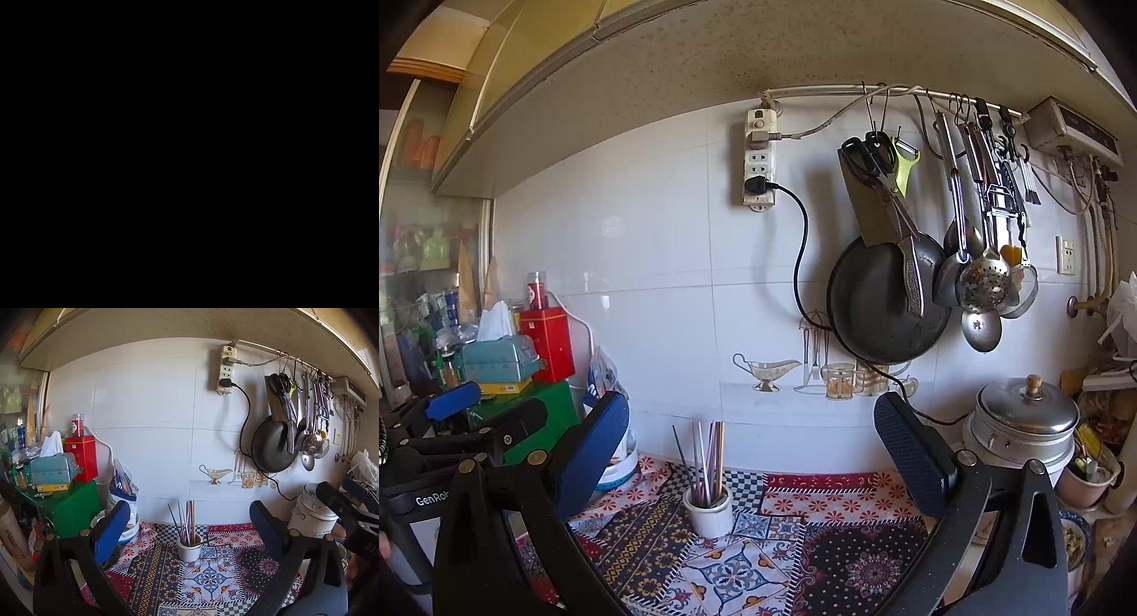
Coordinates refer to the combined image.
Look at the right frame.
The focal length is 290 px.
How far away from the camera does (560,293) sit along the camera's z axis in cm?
67.3

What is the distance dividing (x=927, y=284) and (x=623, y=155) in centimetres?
68.8

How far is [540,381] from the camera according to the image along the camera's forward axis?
0.621m

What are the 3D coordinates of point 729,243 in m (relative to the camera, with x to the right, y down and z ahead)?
(-0.038, -0.132, 0.546)

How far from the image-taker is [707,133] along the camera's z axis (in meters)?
0.520

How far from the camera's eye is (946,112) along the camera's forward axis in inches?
14.16

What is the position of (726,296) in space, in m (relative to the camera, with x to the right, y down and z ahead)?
(-0.043, -0.032, 0.563)

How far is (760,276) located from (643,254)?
0.849 ft

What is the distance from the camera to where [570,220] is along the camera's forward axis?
0.632m

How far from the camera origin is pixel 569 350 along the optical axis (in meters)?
0.677

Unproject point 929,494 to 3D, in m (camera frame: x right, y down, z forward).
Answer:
(0.057, 0.057, 0.066)

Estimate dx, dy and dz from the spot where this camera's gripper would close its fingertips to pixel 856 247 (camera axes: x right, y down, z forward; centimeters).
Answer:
(16.8, -13.8, 30.1)

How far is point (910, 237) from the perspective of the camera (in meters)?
0.376

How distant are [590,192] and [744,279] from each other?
457 mm

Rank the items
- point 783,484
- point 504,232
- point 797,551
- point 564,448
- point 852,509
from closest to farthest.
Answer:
point 564,448, point 797,551, point 852,509, point 783,484, point 504,232

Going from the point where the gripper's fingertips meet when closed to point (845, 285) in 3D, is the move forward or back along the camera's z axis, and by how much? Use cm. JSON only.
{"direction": "forward", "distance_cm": 31.4}

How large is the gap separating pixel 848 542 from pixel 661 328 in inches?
22.95

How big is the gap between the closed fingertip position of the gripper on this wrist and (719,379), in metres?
0.479

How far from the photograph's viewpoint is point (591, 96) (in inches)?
14.65

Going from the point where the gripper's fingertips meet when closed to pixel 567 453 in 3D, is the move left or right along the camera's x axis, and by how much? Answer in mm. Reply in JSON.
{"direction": "left", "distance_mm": 61}

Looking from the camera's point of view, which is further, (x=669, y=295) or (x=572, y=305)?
(x=572, y=305)

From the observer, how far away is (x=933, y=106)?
359 mm

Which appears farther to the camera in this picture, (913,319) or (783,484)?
(783,484)

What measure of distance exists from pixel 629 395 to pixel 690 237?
0.409m

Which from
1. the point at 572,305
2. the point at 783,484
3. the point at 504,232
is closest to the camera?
the point at 783,484

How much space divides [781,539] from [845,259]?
1.710 feet

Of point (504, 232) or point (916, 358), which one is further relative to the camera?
point (504, 232)
